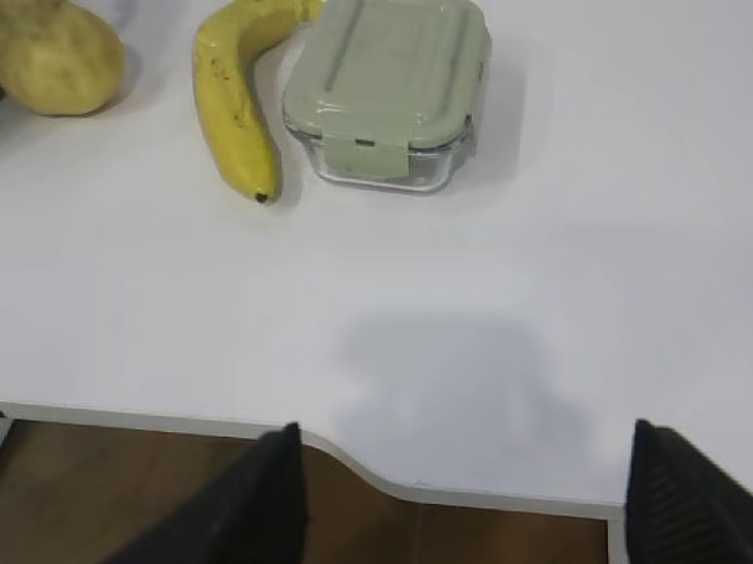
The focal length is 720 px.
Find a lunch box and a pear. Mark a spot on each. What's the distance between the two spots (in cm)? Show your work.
Lunch box: pixel (388, 88), depth: about 40.3 cm
Pear: pixel (57, 54), depth: about 42.3 cm
Gap across the image: about 19.7 cm
Depth gap = 42.3 - 40.3 = 2.0 cm
Straight-line distance = sqrt(gap across the image^2 + depth gap^2) = sqrt(19.7^2 + 2.0^2) = 19.8 cm
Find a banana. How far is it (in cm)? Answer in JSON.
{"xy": [233, 103], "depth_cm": 42.6}
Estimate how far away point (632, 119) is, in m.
0.490
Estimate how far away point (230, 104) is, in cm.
42.5
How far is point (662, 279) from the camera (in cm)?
41.3
